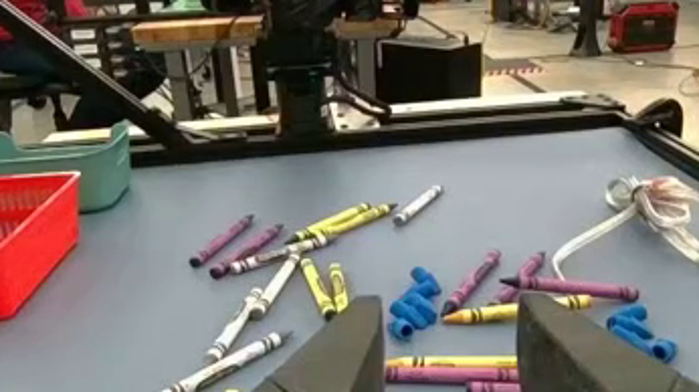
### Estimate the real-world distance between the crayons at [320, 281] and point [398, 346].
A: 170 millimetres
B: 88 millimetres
B: 88 millimetres

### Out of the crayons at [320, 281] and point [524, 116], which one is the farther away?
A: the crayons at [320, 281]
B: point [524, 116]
B: point [524, 116]

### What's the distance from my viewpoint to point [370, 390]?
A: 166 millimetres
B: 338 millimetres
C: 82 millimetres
C: 82 millimetres

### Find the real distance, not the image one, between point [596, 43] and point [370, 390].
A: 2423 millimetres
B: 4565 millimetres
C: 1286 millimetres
B: 4565 millimetres

